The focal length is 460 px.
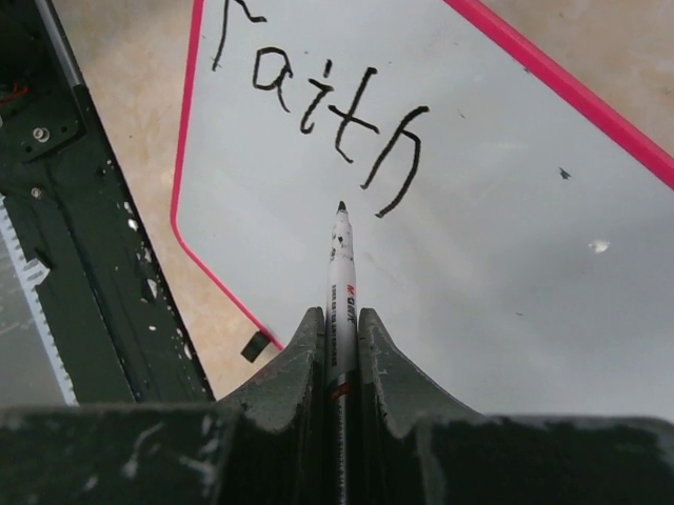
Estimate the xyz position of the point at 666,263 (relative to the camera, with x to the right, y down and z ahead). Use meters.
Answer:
(0.111, 0.004, 0.147)

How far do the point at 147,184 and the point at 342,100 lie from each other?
279 mm

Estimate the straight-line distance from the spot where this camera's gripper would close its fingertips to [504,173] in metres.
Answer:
0.08

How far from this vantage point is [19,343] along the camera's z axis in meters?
0.43

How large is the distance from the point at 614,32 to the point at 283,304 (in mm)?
334

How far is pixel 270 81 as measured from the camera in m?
0.23

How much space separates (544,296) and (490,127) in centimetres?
7.3

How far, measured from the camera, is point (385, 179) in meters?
0.21

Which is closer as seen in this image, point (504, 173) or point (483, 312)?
point (504, 173)

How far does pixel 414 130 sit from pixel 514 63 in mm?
49

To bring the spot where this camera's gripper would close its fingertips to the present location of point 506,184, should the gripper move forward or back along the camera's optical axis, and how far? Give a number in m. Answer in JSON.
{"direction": "forward", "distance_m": 0.022}

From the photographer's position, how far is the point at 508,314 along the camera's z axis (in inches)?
7.89

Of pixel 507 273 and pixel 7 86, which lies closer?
pixel 507 273

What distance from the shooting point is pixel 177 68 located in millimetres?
420

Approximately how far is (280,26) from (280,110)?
4.0 cm

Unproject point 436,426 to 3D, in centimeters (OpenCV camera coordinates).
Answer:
(0.7, 1.3, 3.3)

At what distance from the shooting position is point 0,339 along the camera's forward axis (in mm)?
436

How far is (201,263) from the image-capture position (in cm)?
37.0

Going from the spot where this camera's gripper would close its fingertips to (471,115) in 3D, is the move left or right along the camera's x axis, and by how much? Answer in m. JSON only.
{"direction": "right", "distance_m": 0.046}

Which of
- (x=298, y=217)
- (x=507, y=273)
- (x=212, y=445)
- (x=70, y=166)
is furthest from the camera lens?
(x=70, y=166)

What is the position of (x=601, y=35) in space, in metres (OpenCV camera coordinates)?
(0.211, -0.173, 0.349)

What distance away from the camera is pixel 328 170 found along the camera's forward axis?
0.23 metres

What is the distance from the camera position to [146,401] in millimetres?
408

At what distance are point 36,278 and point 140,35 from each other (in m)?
0.24

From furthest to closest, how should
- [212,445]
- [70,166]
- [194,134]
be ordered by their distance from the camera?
[70,166], [194,134], [212,445]

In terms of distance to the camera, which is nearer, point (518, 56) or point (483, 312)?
point (518, 56)

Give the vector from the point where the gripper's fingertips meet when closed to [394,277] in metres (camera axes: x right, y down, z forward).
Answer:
(0.027, -0.009, 0.088)
